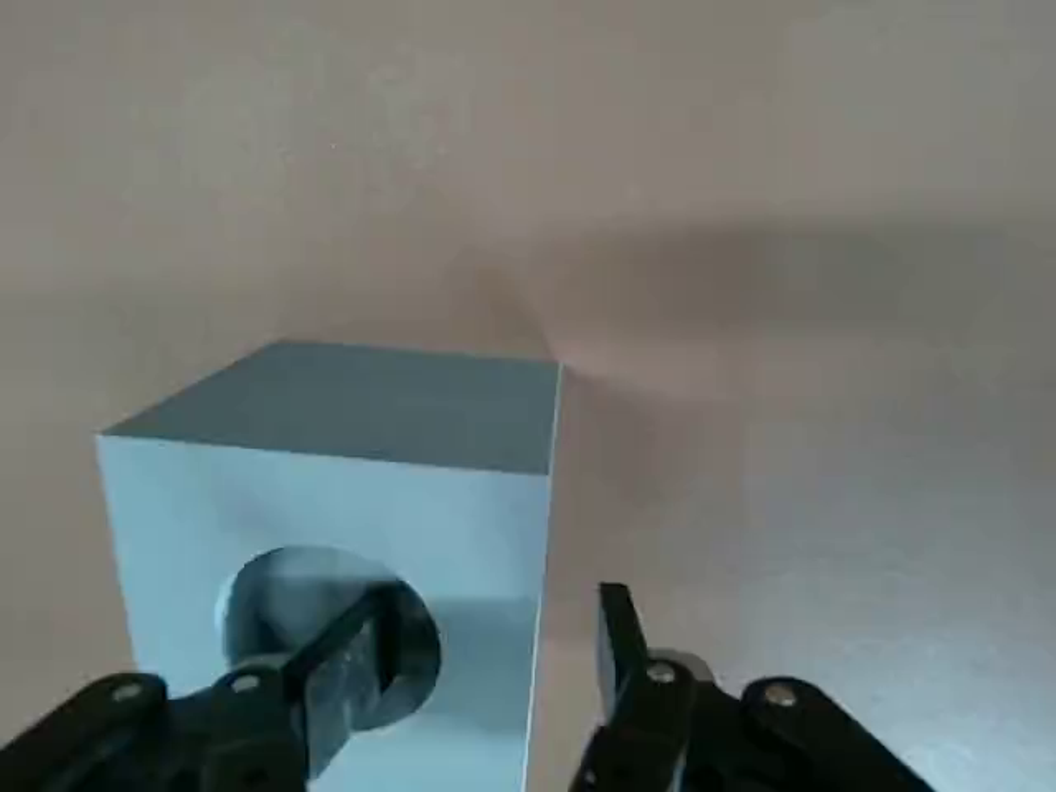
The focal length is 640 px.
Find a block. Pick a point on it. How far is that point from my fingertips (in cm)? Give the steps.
Where the fingertips would meet: pixel (497, 612), depth ≈ 15.6 cm
Block: pixel (339, 466), depth ≈ 11.7 cm
Forward = object depth - fingertip depth = 11.7 - 15.6 = -3.9 cm
Right of the fingertips ≈ -2.7 cm
Down from the fingertips ≈ -3.9 cm
Straight-line distance = √(forward² + right² + down²) = √((-3.9)² + (-2.7)² + (-3.9)²) = 6.1 cm
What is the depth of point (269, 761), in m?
0.078
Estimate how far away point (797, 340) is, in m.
0.186
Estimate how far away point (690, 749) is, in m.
0.091
